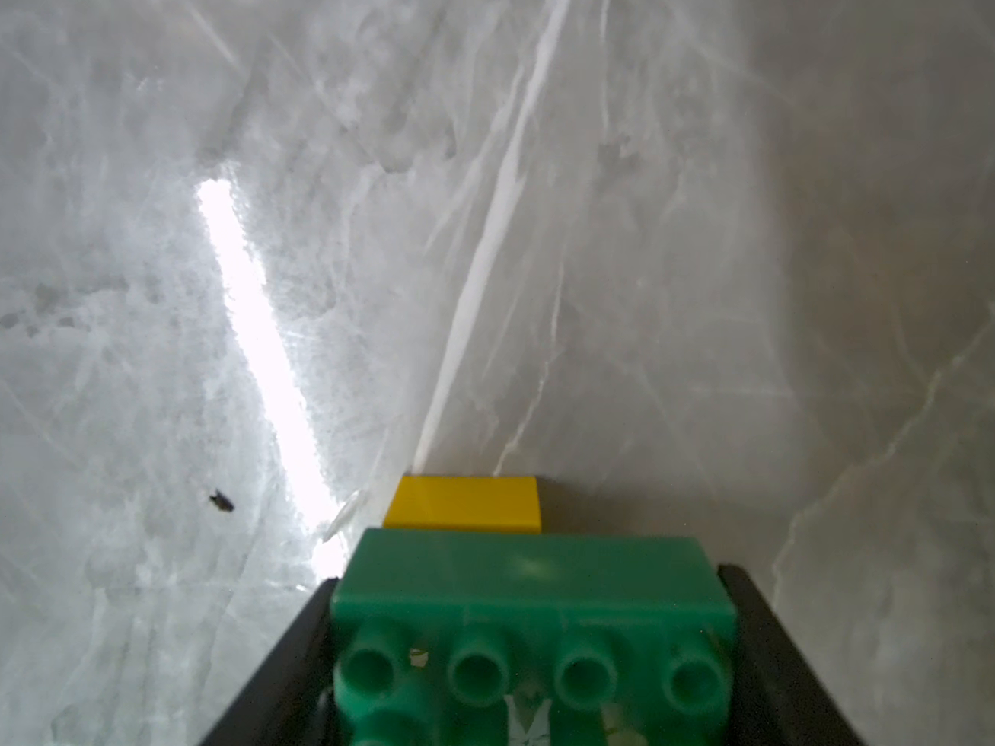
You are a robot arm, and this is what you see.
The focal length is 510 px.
What's the distance to the green brick seen at (534, 599) from the camera position? 78 millimeters
From the wrist cam's point of view, where is the green brick seen at (534, 599) relative to the gripper's aim, horizontally and vertically? 5 millimeters to the right, 17 millimeters up
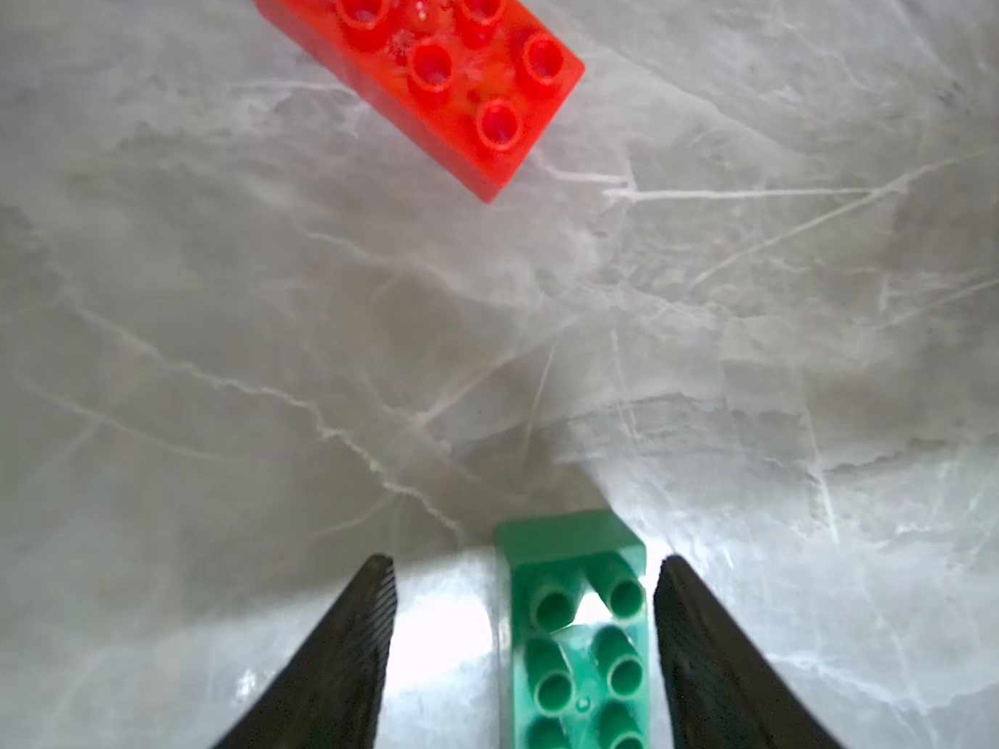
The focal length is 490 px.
What's the distance to the dark green brick seen at (573, 622) from the camera position? 101 millimeters
From the wrist cam's point of view, where is the dark green brick seen at (573, 622) relative to the gripper's aim, horizontally and vertically? 10 millimeters to the right, 11 millimeters down
